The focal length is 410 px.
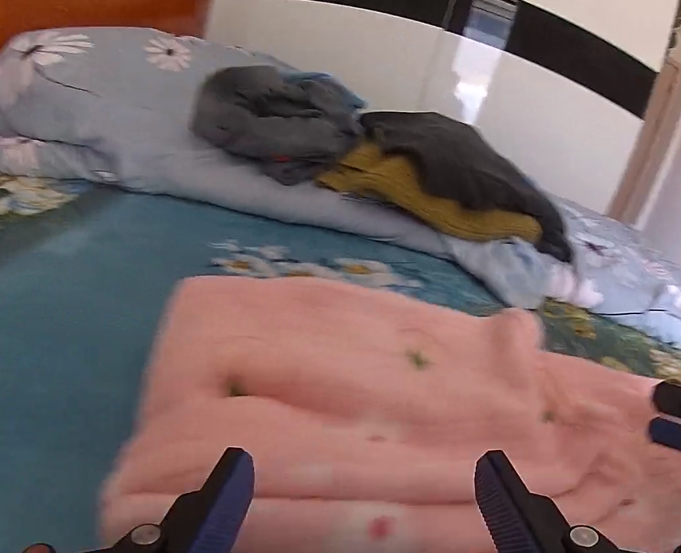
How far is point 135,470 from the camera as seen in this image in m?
0.129

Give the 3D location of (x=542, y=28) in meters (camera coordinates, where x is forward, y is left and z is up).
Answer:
(1.418, -0.867, 1.173)

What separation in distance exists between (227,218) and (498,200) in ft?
1.172

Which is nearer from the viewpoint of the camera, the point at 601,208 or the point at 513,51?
the point at 513,51

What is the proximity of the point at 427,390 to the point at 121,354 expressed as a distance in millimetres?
213

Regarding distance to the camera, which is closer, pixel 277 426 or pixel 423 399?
pixel 277 426

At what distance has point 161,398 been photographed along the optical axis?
0.558ft

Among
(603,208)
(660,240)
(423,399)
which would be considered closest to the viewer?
(423,399)

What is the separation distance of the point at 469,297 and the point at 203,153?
424mm

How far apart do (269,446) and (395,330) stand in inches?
4.61

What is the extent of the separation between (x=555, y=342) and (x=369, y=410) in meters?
0.327

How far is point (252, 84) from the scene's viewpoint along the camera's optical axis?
0.576m

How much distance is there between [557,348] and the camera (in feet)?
1.321

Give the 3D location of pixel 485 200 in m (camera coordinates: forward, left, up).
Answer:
(0.503, -0.187, 0.105)

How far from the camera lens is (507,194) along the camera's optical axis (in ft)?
1.667

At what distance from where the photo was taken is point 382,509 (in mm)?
136

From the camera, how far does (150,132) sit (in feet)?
1.810

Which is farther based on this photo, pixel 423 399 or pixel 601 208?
pixel 601 208

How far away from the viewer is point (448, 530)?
0.446ft

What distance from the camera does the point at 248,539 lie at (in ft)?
0.394

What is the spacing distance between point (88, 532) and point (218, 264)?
302 millimetres

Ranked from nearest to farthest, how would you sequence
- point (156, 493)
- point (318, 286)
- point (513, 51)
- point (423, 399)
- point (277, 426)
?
point (156, 493) < point (277, 426) < point (423, 399) < point (318, 286) < point (513, 51)

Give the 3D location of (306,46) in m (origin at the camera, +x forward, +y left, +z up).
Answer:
(1.640, 0.164, 1.062)
